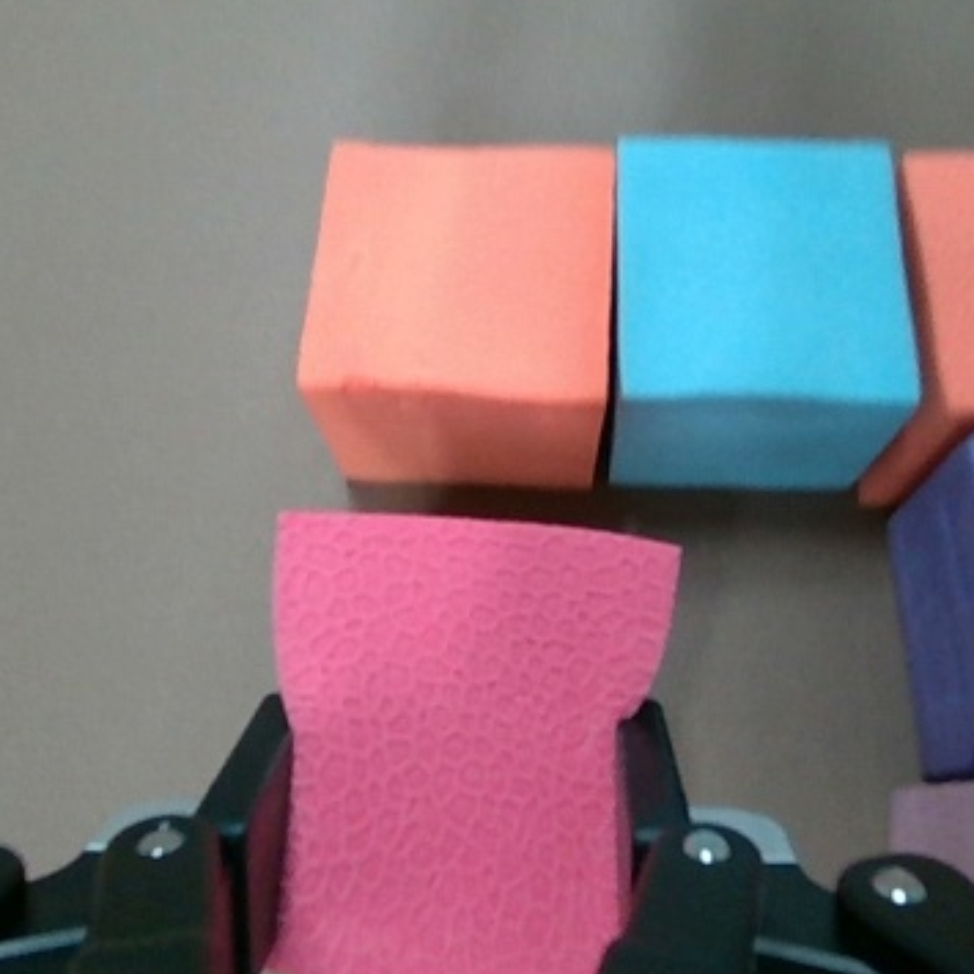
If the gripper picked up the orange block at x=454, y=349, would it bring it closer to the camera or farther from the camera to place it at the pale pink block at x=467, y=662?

closer

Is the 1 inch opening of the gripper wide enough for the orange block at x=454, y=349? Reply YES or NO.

NO.

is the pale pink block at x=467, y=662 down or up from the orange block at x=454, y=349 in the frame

down

